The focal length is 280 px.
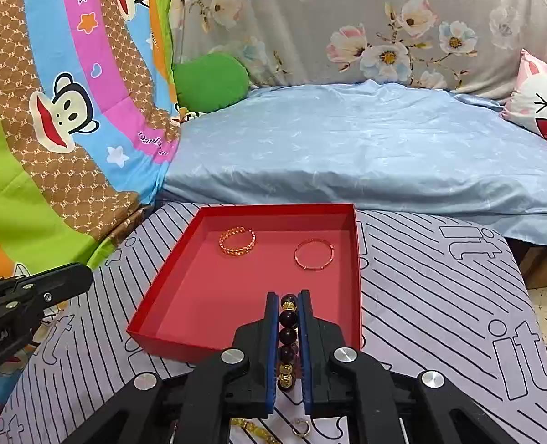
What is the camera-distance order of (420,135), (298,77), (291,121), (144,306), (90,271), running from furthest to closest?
(298,77)
(291,121)
(420,135)
(144,306)
(90,271)

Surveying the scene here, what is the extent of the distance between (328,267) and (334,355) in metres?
0.303

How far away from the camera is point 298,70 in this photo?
3.715 feet

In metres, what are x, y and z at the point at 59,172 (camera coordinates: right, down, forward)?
(-0.444, -0.106, 0.457)

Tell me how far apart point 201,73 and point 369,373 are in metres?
1.235

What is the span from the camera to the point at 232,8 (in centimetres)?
96.2

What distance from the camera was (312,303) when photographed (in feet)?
1.063

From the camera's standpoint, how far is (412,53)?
0.925 metres

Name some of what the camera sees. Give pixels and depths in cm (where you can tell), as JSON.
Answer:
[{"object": "cartoon-monkey cloth", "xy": [37, 108]}, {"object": "striped sheet", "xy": [447, 290], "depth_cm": 29.6}, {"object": "red tray", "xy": [178, 313], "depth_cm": 33.8}]

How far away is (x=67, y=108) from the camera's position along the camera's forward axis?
0.503 m

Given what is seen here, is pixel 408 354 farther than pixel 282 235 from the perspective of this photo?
No

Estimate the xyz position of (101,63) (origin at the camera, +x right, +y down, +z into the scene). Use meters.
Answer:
(-0.478, -0.437, 0.580)

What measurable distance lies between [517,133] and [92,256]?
123.7 cm

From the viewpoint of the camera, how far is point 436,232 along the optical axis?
38.6 cm

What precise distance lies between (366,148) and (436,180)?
0.178 meters

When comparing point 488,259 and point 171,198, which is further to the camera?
point 171,198

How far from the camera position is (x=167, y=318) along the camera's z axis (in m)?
0.334

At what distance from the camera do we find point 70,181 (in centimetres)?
48.1
